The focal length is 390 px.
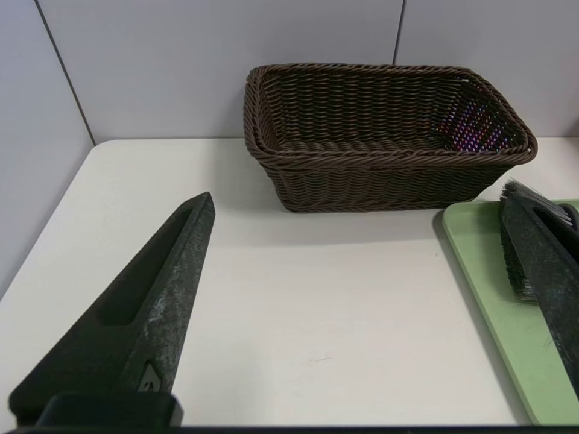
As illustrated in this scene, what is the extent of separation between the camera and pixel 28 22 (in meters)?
0.420

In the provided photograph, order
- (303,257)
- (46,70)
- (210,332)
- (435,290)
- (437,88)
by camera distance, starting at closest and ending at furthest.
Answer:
(210,332) < (435,290) < (303,257) < (46,70) < (437,88)

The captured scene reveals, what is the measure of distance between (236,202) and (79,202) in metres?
0.175

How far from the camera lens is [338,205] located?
0.430 m

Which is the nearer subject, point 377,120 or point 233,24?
point 233,24

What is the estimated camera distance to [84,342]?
72mm

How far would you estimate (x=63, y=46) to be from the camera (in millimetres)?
466

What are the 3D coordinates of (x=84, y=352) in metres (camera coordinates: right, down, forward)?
(-0.035, 0.023, 0.070)

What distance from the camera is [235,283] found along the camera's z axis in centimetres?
37.4

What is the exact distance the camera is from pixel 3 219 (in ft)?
1.254

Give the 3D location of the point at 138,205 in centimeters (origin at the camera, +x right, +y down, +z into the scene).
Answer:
(-16.9, -1.3, 45.5)

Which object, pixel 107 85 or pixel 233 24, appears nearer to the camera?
pixel 233 24

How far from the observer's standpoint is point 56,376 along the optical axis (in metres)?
0.066

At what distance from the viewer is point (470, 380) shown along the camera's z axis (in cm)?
30.0

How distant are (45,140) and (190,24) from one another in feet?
0.673

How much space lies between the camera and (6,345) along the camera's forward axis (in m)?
0.336

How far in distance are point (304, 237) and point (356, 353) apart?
0.451 ft

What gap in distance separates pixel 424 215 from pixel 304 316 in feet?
0.625

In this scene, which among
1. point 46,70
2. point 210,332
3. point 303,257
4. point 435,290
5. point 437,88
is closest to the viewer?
point 210,332

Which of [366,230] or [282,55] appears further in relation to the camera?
[282,55]

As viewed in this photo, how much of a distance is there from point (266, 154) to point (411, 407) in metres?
0.239

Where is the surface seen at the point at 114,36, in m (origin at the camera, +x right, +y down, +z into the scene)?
(-0.199, -0.207, 0.459)

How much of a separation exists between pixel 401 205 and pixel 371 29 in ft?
0.711
